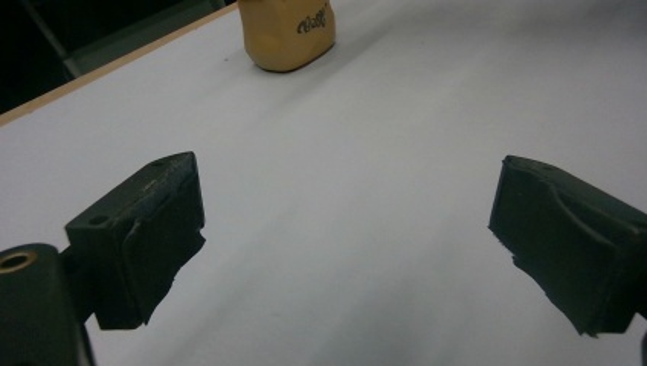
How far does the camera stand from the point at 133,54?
415 mm

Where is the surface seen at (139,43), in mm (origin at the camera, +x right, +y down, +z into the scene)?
(-859, -653, 1535)

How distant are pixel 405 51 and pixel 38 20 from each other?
1.55 meters

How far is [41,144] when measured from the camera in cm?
28.0

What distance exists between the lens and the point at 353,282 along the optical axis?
0.470 feet

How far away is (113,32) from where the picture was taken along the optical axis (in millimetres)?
1455

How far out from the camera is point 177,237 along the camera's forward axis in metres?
0.08

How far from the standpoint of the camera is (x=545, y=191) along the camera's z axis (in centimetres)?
7.7

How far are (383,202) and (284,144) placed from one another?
0.273 ft

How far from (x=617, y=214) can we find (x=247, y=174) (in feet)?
0.58

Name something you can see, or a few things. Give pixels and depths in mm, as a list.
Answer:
- cup [289, 35]: 267 mm

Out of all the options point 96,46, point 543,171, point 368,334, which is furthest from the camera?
point 96,46

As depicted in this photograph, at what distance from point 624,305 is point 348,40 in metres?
0.30

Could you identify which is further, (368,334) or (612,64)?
(612,64)

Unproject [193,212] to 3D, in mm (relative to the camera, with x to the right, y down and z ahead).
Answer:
(-35, 8, 88)

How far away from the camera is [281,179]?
0.20m

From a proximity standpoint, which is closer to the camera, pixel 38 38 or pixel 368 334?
pixel 368 334

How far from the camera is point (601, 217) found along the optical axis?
0.212 ft
